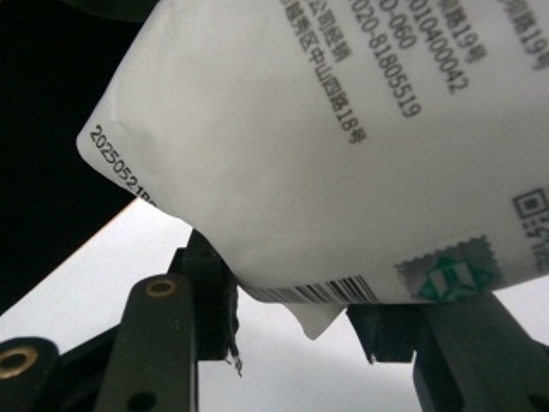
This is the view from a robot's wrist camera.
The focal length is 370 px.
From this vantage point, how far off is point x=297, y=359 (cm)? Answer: 18.6
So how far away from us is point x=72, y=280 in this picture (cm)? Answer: 33.5
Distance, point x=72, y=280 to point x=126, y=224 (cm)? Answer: 7.6
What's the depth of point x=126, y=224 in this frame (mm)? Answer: 383
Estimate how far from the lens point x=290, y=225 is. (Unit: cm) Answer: 6.7
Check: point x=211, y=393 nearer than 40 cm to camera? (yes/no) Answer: yes
